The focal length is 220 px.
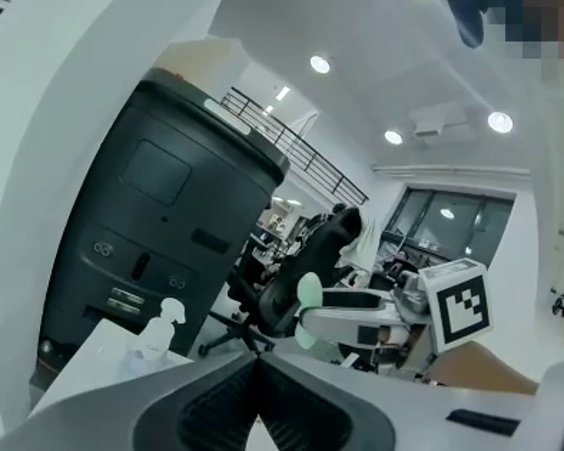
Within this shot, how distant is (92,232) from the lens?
0.444 meters

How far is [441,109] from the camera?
400.5 cm

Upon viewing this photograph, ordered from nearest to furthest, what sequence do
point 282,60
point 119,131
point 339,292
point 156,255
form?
point 339,292 → point 119,131 → point 156,255 → point 282,60

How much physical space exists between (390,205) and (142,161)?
686.4 centimetres

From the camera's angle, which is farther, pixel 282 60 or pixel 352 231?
pixel 282 60

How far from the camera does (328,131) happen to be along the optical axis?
20.026 ft

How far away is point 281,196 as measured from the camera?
6.064 metres

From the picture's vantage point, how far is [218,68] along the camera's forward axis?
4.477ft

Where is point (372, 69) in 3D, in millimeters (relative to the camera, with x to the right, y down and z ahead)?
(2028, -3441, 4128)

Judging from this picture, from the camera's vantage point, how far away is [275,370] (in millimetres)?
84

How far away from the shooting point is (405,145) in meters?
5.559

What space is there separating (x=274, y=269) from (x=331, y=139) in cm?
587.9

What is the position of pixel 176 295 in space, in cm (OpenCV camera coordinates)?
(-31.5, 20.9, 58.1)

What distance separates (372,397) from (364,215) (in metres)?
1.066

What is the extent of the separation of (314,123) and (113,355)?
6.590 metres

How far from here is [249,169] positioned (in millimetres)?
602

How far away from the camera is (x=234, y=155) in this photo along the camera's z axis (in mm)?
568

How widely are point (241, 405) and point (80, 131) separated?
473mm

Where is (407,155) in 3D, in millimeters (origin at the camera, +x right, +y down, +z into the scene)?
(3587, -2043, 5737)

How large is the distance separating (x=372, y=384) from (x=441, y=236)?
20.404ft

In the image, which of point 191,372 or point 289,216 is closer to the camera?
point 191,372

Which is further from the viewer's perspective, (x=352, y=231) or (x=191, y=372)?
(x=352, y=231)

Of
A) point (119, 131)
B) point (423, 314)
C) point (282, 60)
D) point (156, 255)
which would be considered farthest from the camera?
point (282, 60)
